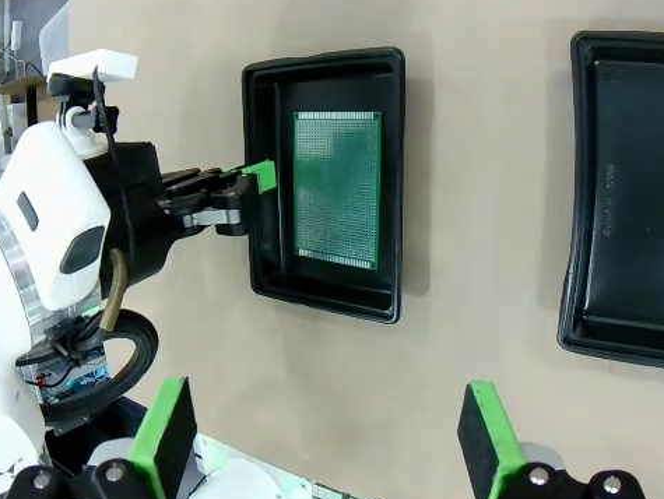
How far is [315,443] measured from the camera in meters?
0.463

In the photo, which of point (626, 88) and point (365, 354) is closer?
point (626, 88)

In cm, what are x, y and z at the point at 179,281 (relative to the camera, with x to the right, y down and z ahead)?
(-16.4, 3.5, 52.2)

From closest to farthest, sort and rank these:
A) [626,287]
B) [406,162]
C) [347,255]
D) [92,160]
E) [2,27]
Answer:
[92,160] < [626,287] < [406,162] < [347,255] < [2,27]

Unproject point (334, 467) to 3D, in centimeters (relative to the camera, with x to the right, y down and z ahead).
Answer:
(0.4, 21.2, 45.6)

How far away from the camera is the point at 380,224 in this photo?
37.1 cm

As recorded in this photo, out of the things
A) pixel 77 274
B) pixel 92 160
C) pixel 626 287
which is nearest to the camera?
pixel 77 274

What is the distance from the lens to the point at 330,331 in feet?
1.386

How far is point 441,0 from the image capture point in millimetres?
307

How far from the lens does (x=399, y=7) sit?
325mm

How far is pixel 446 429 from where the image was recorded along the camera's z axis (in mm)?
378

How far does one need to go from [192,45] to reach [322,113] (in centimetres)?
16.9

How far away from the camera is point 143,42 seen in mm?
479

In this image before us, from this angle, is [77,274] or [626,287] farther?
[626,287]

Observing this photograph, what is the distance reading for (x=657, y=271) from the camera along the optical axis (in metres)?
0.267

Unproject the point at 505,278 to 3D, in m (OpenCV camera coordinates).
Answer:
(0.119, 0.020, 0.328)

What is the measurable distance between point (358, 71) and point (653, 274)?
0.246m

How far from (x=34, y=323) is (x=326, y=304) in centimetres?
21.8

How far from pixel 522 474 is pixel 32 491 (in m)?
0.102

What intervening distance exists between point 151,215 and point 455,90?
212 millimetres

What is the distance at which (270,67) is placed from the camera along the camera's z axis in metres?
0.360

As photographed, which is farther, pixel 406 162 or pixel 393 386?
pixel 393 386

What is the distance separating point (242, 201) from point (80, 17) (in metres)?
0.444
